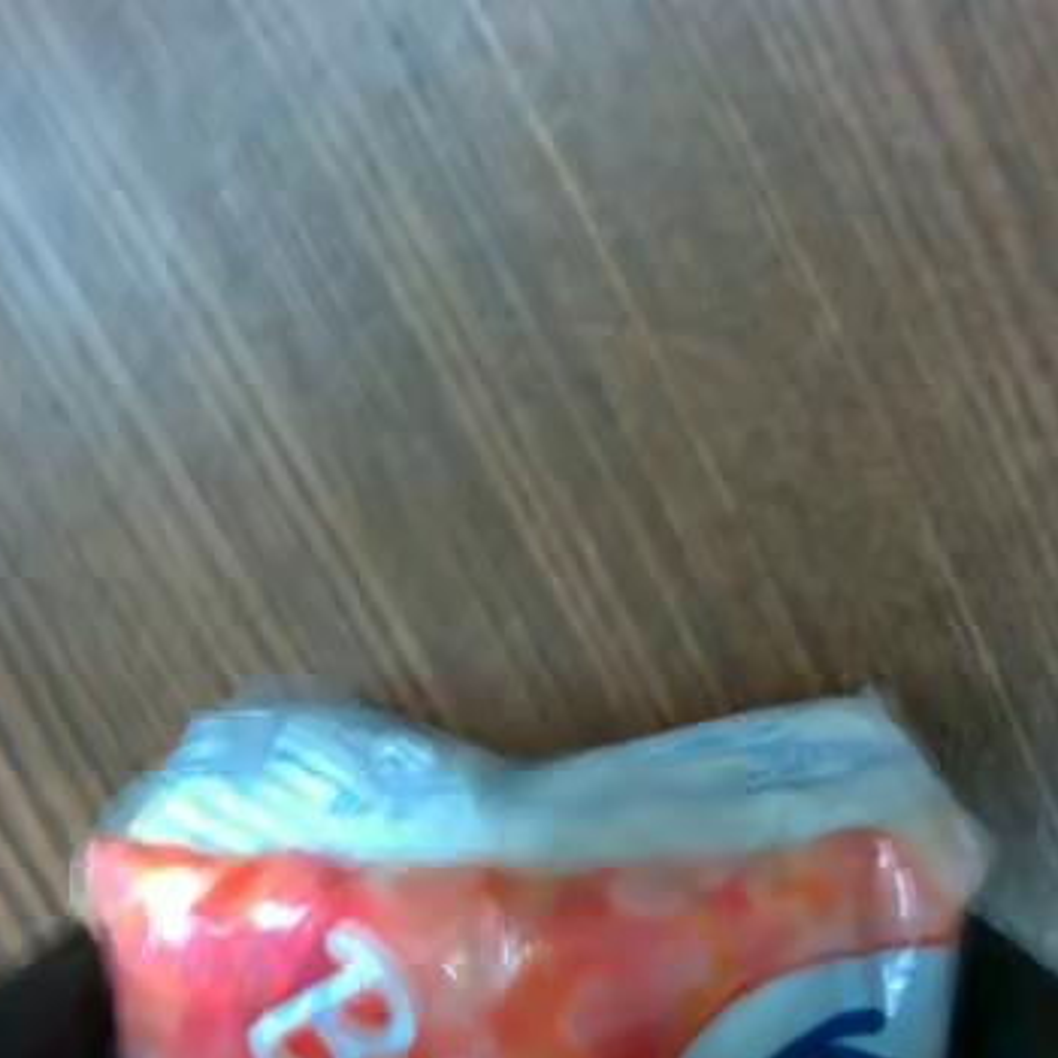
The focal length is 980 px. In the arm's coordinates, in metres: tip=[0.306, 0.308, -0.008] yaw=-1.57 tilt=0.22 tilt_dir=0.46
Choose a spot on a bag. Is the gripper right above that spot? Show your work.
Bag: at (403, 908)
Where the gripper would land: (548, 862)
Offset right in the image ~ -0.007 m
Offset up in the image ~ 0.016 m (measured parallel to the ground, though from here the point appears below the landing spot)
Image right, in the arm's axes = (cos(yaw), sin(yaw)) = (cos(-1.57), sin(-1.57)) = (0.001, -1.000)
Image up, in the arm's axes = (-sin(yaw), cos(yaw)) = (1.000, 0.001)
Move = offset right * image right + offset up * image up = -0.007 * (0.001, -1.000) + 0.016 * (1.000, 0.001) = (0.016, 0.007) m
Target = tip + move = (0.306, 0.308) + (0.016, 0.007) = (0.322, 0.315) m
Distance to move = sqrt(0.016**2 + 0.007**2) = 0.017 m
Lined up (within 0.02 m)? 0.017 < 0.02, so yes
